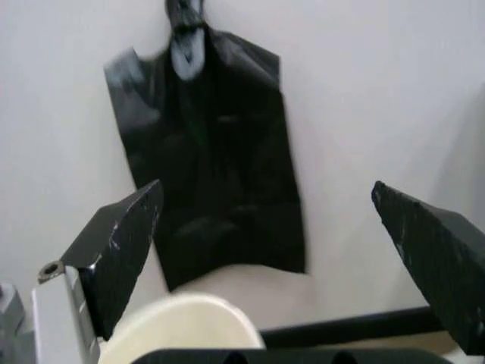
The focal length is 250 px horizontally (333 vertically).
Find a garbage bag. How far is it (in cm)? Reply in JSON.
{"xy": [199, 108], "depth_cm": 42.1}
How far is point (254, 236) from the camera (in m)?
0.48
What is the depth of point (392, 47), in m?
0.41
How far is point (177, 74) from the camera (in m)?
0.41
